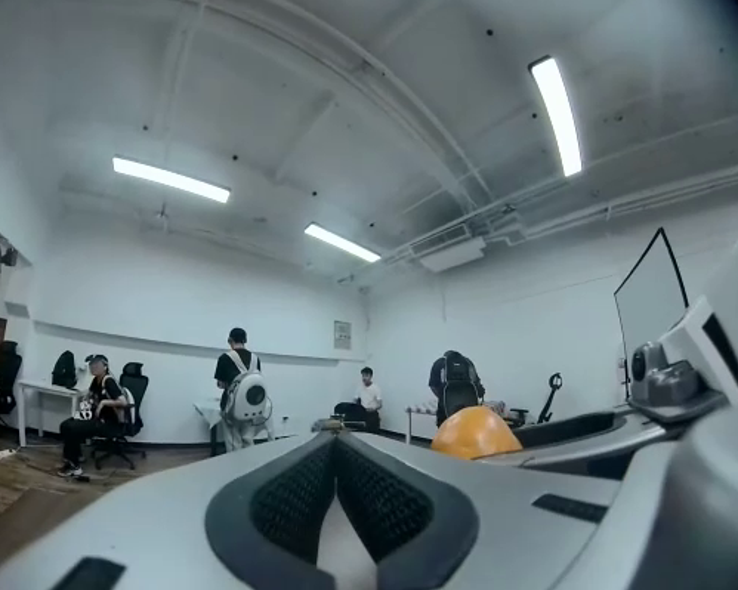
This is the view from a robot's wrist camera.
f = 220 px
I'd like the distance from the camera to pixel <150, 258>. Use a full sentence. Looking through the camera, pixel <150, 258> is about 2.487 metres away.
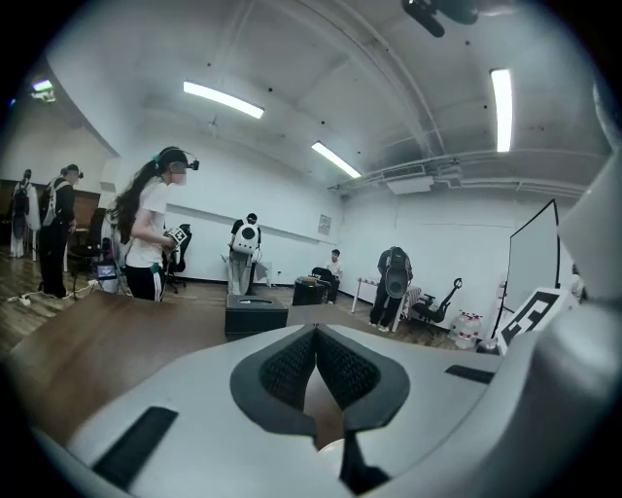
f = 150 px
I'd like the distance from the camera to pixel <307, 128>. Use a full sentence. Looking through the camera, pixel <307, 128> is about 2.605 metres away.
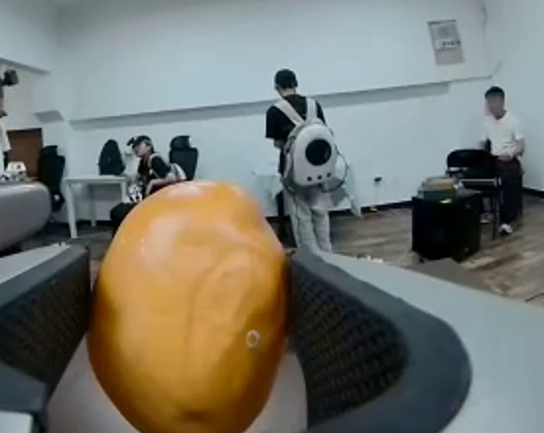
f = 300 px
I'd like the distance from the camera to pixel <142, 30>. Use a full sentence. Looking through the camera, pixel <142, 30> is about 3.211 metres away.
